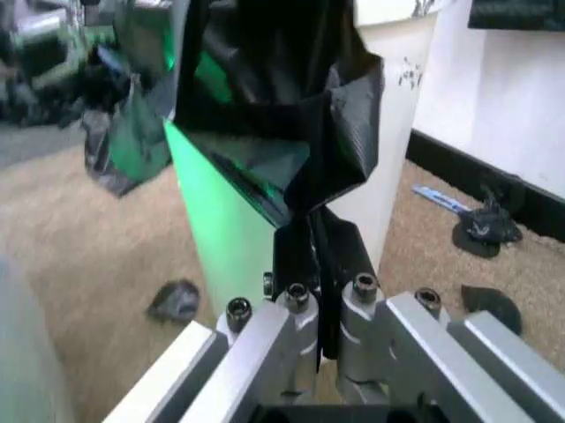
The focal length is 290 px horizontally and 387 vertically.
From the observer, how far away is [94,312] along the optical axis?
0.378 m

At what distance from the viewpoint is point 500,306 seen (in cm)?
36.0

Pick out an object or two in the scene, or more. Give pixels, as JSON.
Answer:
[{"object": "bin wall", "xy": [387, 132]}]

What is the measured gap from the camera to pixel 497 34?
41.8cm

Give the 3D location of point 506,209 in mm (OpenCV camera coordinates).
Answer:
(373, -6, 466)

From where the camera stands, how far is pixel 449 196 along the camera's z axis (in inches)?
20.05

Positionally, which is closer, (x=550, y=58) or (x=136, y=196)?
(x=550, y=58)

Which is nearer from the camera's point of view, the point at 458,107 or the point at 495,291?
the point at 495,291

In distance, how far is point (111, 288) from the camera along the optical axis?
0.405 metres

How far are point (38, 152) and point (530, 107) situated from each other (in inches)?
39.91

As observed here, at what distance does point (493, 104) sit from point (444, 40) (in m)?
0.112

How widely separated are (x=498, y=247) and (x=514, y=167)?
10.4cm

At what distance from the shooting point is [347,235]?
0.389 feet

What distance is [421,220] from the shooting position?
476mm

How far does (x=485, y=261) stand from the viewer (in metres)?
0.412

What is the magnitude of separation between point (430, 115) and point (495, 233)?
0.195 meters

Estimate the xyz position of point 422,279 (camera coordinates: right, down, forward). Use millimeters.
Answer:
(199, 68, 397)
